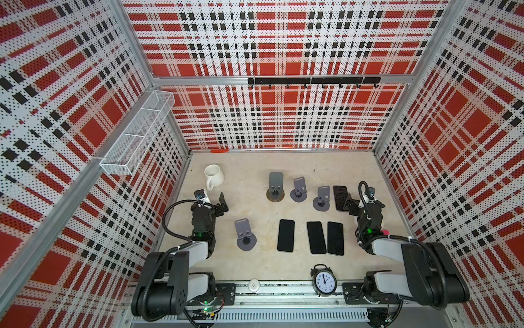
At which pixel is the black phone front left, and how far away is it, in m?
(285, 241), 0.876 m
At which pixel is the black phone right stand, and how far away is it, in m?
(335, 235), 0.889 m
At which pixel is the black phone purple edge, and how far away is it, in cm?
(317, 241), 87.5 cm
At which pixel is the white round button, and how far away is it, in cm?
(253, 284), 76.2 cm
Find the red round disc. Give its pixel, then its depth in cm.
(216, 151), 129.8 cm
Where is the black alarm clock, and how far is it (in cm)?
(325, 283), 74.9 cm
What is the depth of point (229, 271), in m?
0.809
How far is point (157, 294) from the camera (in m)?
0.411
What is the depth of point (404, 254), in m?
0.478
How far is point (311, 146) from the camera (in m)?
1.275
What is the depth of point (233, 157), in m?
1.221
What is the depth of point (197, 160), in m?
1.205
